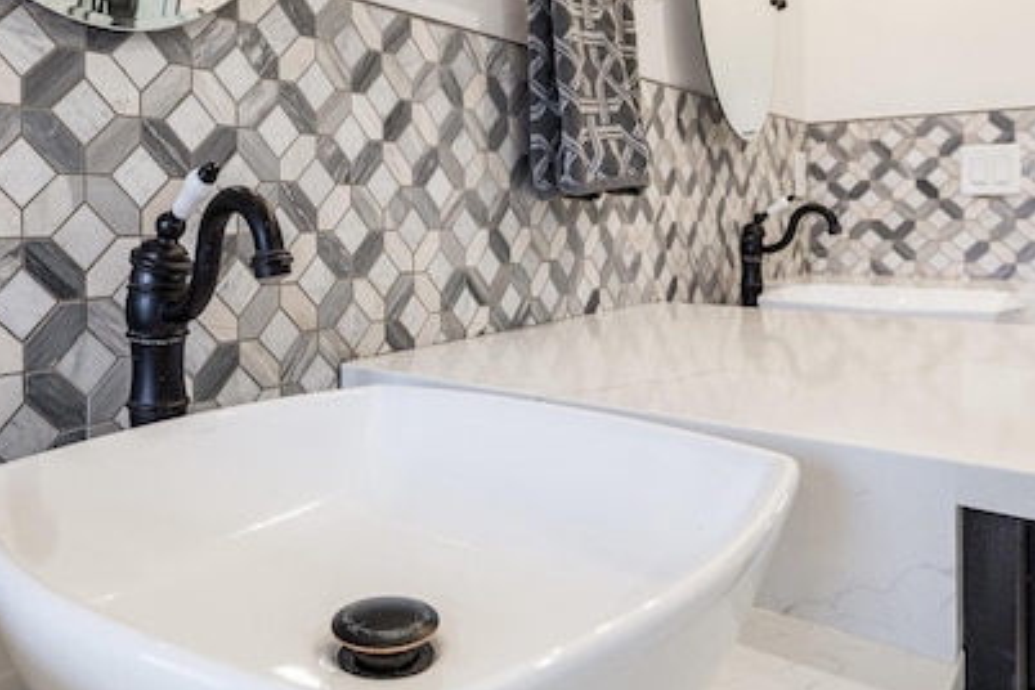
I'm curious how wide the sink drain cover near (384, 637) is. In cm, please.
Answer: 7.0 centimeters
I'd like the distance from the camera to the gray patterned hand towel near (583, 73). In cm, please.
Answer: 128.5 centimeters
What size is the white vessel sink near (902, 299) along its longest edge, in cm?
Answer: 45.7 centimeters
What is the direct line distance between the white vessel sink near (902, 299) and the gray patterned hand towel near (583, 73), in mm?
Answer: 831 millimeters
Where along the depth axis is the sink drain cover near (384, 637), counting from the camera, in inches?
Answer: 26.6 inches
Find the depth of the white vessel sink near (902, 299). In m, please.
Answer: 1.725 meters
